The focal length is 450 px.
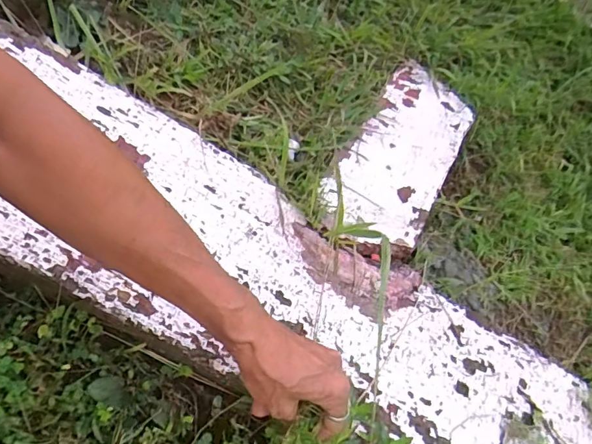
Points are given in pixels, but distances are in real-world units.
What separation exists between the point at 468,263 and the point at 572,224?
0.258 metres

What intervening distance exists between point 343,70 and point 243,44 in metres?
0.155

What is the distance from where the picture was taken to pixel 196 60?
1.896 ft

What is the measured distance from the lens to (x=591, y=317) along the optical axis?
2.421 feet

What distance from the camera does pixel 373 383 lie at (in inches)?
17.26

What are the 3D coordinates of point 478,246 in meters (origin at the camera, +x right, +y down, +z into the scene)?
(0.267, 0.037, 0.693)

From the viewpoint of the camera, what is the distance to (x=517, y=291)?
0.674 meters

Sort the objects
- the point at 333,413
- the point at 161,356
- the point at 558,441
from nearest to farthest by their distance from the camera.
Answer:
the point at 333,413 < the point at 161,356 < the point at 558,441

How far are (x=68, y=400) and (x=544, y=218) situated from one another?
28.97 inches

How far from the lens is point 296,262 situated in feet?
1.491

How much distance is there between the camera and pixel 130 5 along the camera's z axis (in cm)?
58.9

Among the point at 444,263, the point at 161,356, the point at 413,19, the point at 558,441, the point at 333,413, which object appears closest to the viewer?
the point at 333,413

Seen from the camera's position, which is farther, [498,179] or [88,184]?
[498,179]

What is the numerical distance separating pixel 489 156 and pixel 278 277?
1.692 feet

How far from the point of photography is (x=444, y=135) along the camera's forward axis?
669 millimetres

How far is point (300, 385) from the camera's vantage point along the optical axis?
1.018ft

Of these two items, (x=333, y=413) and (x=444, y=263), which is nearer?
(x=333, y=413)

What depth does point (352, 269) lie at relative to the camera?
1.570ft

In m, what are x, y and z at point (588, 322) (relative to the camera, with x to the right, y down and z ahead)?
(0.448, 0.155, 0.737)

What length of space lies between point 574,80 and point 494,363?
64.6 centimetres

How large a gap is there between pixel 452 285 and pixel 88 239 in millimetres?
468

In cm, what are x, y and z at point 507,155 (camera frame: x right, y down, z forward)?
(35.1, -11.1, 79.0)
